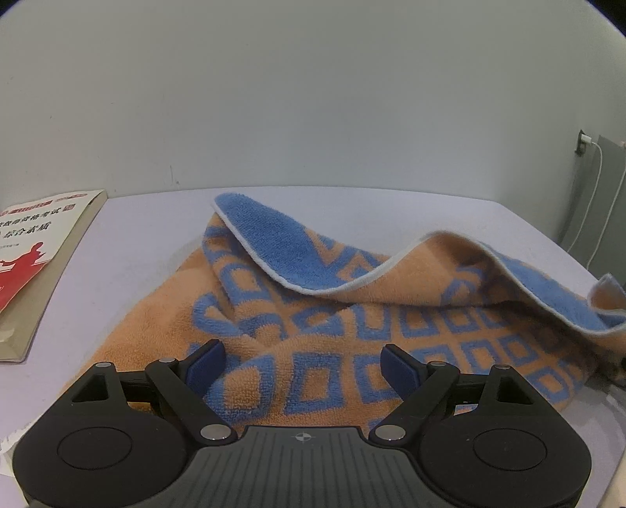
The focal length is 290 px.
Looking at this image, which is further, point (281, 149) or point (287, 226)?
point (281, 149)

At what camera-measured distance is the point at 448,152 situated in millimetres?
431

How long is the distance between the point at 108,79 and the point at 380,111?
34.9cm

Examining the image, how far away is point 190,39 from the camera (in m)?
0.233

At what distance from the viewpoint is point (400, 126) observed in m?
0.376

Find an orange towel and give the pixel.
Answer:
[352,312]

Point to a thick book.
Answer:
[35, 250]

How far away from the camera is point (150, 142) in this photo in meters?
0.290

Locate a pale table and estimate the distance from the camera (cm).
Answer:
(149,242), 23.9 cm

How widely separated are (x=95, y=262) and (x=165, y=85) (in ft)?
0.679

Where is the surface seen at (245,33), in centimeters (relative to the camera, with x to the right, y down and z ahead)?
(-6.2, -26.6, 24.7)

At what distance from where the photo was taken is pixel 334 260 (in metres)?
0.191

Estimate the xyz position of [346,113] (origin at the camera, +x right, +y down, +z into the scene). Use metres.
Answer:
(0.060, -0.205, 0.343)

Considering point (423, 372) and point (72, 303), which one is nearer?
point (423, 372)

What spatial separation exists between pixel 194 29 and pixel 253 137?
157 mm

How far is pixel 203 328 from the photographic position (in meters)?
0.135

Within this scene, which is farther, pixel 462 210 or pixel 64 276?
pixel 462 210

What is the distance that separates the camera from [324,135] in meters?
0.353

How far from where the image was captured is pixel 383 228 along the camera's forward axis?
1.054 ft

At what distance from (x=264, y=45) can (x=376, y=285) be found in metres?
0.292
